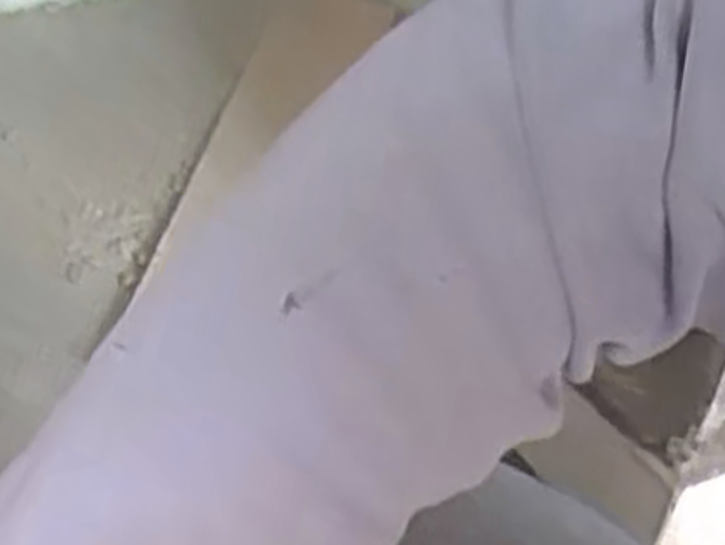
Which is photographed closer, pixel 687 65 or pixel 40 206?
pixel 687 65

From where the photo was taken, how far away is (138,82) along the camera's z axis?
4.084ft

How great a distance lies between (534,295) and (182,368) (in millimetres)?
72

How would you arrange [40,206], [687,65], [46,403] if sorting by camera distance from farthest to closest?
[40,206] > [46,403] > [687,65]

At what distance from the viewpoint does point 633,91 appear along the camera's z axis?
0.800 ft

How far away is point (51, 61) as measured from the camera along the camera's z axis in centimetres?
122.3

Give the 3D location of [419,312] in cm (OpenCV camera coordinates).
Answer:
(1.1, 0.8, 24.4)

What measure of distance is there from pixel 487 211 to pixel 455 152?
0.014 m

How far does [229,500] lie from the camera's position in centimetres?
24.3

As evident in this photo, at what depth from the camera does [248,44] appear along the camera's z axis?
50.36 inches

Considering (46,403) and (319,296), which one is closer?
(319,296)

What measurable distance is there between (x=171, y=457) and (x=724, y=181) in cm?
11.6

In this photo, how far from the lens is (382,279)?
0.245 meters

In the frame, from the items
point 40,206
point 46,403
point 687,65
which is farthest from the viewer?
point 40,206

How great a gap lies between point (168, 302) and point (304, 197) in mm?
35

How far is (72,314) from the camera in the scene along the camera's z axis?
3.255 feet

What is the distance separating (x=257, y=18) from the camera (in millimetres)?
1302

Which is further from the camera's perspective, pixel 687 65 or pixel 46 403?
pixel 46 403

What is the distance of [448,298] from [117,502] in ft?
0.250

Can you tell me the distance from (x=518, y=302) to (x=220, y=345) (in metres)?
0.060

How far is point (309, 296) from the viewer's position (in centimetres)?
24.4

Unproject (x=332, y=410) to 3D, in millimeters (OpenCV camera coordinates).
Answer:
(-6, 27, 246)

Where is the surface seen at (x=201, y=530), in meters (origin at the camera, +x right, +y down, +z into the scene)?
(-0.032, 0.050, 0.242)
